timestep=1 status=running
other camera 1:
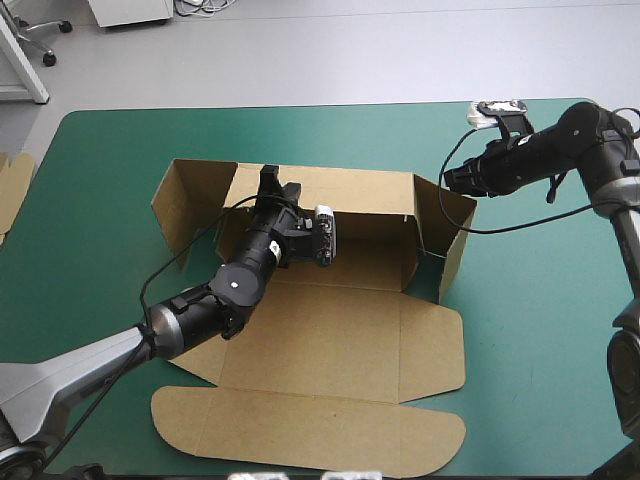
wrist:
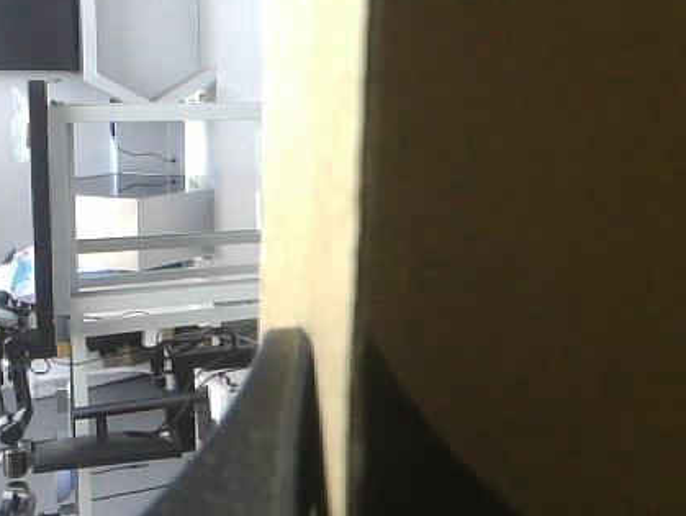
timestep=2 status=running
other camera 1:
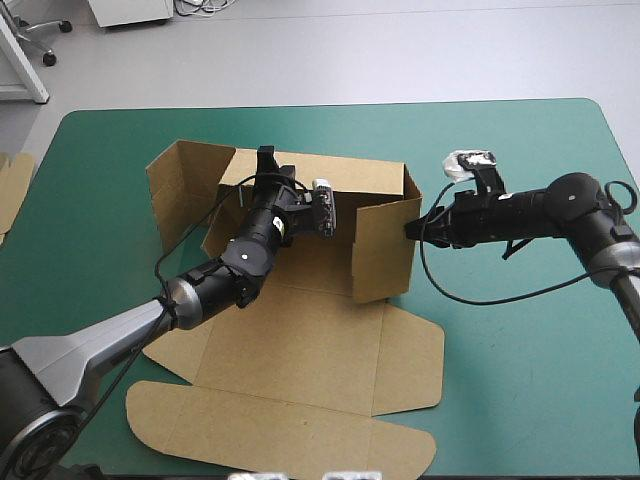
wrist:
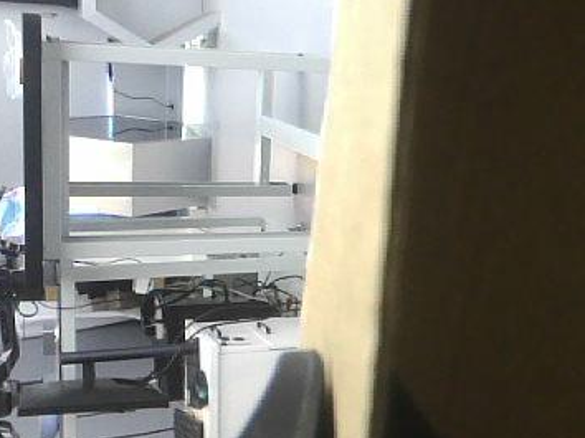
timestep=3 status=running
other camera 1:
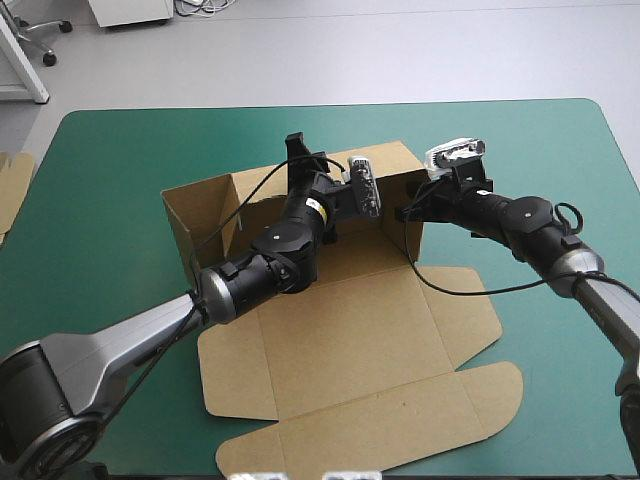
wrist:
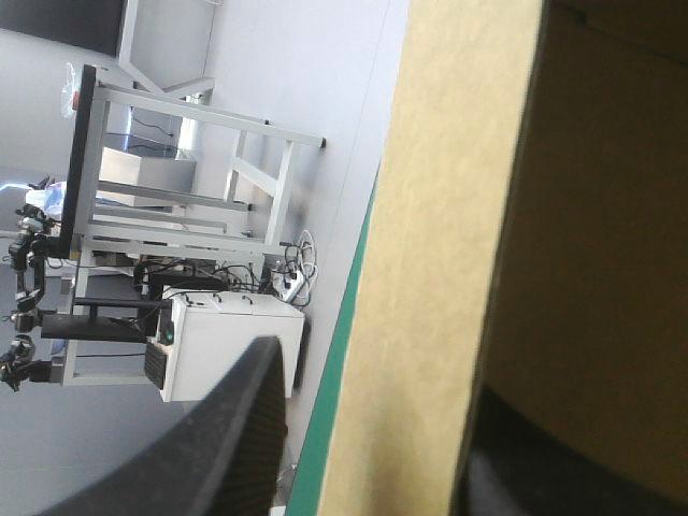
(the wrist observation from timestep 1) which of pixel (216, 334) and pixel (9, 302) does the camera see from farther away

It would be pixel (216, 334).

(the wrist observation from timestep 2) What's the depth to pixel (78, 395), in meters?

2.5 m from the camera.

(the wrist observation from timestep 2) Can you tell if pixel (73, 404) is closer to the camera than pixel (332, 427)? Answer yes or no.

No.

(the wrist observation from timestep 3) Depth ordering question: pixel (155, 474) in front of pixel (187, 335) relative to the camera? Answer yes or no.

Yes.

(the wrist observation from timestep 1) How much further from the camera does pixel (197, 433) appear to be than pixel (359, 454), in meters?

Pixel (197, 433) is farther by 2.5 m.

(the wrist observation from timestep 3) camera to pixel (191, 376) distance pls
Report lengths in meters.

Pixel (191, 376) sits about 2.4 m away.

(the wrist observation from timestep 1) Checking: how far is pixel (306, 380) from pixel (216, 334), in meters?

3.3 m

